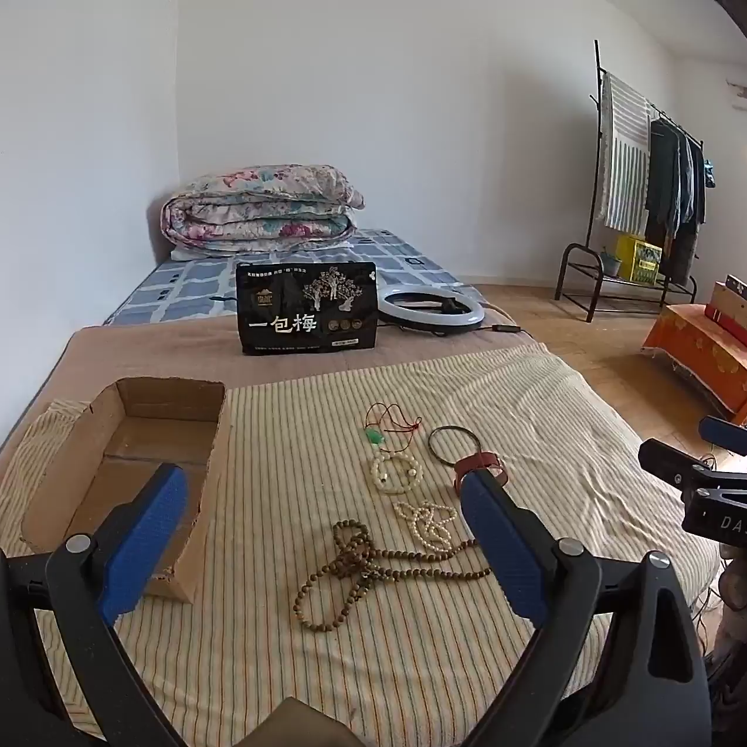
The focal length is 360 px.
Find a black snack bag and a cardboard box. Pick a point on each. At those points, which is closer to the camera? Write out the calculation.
Black snack bag: pixel (304, 305), depth ≈ 59.2 cm
Cardboard box: pixel (141, 424), depth ≈ 43.5 cm
Depths: 43.5 < 59.2
Closer to the camera: cardboard box
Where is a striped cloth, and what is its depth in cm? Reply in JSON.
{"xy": [421, 657], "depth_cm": 21.1}
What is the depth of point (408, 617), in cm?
24.5
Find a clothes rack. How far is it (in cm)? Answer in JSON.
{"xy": [584, 268], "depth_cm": 165.2}
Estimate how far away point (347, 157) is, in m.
1.53
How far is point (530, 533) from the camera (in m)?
0.07
